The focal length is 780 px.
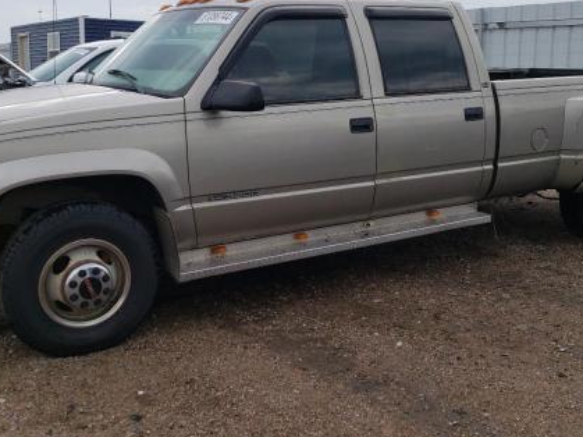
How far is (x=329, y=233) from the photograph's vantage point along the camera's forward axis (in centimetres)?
503

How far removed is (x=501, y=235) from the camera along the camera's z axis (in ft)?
23.0

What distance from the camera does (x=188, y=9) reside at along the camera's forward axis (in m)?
5.12

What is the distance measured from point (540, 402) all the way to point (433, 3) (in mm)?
3014

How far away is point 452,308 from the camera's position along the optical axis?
5092mm

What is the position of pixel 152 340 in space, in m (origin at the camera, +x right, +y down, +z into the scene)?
(-0.80, 0.70, 4.46)

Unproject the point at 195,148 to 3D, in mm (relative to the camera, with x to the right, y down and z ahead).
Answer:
(-537, -393, 4311)

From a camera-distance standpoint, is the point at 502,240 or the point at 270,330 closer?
the point at 270,330

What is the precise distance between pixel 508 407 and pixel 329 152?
6.08 ft

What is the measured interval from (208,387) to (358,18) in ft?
8.56

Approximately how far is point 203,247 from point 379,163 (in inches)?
50.9

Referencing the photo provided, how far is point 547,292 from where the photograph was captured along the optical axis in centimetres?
545

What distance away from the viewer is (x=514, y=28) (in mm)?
13943

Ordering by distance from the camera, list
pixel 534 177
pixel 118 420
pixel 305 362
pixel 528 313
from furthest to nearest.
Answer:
pixel 534 177 → pixel 528 313 → pixel 305 362 → pixel 118 420

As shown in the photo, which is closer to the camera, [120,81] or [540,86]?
[120,81]

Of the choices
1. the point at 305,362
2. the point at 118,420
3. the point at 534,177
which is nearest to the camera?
the point at 118,420

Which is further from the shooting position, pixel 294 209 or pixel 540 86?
pixel 540 86

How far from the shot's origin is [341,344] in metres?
4.46

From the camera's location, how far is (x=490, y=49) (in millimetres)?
14492

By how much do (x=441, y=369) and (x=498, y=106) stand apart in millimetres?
2273

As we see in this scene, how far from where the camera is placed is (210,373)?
13.3 ft

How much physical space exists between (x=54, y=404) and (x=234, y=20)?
2.42 m

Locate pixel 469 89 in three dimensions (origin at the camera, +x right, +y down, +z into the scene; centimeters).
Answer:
(126, -91, 551)
